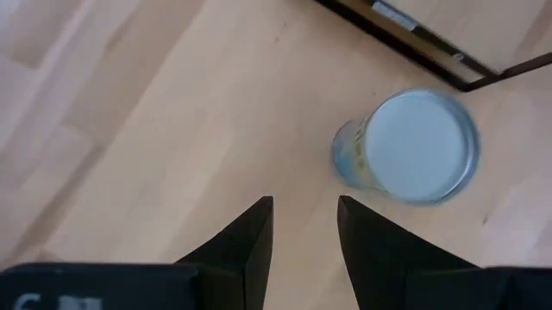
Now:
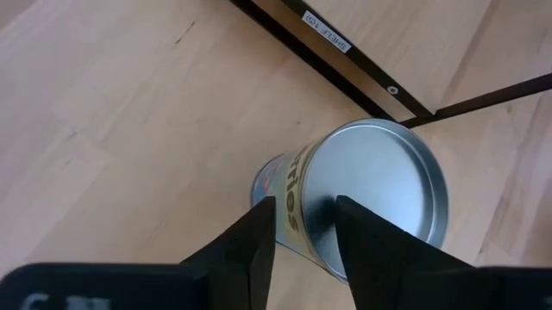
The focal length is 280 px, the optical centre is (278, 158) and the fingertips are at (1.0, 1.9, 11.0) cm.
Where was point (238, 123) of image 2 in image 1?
[324, 95]
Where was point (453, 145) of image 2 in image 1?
[533, 98]
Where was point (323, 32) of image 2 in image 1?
[392, 16]
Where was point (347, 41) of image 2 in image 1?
[412, 21]
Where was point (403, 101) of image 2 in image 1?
[469, 64]
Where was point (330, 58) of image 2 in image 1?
[401, 36]
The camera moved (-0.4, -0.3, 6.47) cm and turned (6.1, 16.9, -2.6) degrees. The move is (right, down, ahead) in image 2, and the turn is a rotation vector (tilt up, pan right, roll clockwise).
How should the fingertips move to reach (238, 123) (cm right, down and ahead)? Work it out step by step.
Same point in image 1: (324, 95)
Lens distortion: small
With the camera's turn undone = (324, 95) rotated by (-6.1, -16.9, 2.6) degrees = (243, 126)
Shift in x = 243 − 238 = 5 px, too small to triangulate
Depth by eye ≈ 19.2 cm
Right of the camera = (x − centre x) × depth / focal length = (238 − 278) × 19.2 / 280 = -2.7 cm
Down from the camera = (y − centre y) × depth / focal length = (123 − 158) × 19.2 / 280 = -2.4 cm
From the fingertips = (right, down, depth) − fingertips = (-2.7, -2.4, 19.2) − (1.0, 1.9, 11.0) = (-3.7, -4.3, 8.2) cm
Between the fingers? no
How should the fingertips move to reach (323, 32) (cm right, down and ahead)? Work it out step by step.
Same point in image 1: (392, 16)
Lens distortion: small
With the camera's turn undone = (392, 16) rotated by (-6.1, -16.9, 2.6) degrees = (306, 63)
Shift in y = 63 − 32 = 31 px
Pixels from centre = 63 − 158 = -95 px
Depth = (focal length × move down − pixels from centre × move ahead) / shift = (280 × (-0.3) − (-95) × 6.47) / 31 = (-84 − (-614.65)) / 31 = 530.65 / 31 = 17.1 cm
Right of the camera = (x − centre x) × depth / focal length = (323 − 278) × 17.1 / 280 = 2.7 cm
Down from the camera = (y − centre y) × depth / focal length = (32 − 158) × 17.1 / 280 = -7.7 cm
From the fingertips = (right, down, depth) − fingertips = (2.7, -7.7, 17.1) − (1.0, 1.9, 11.0) = (1.7, -9.6, 6.1) cm
Between the fingers? no
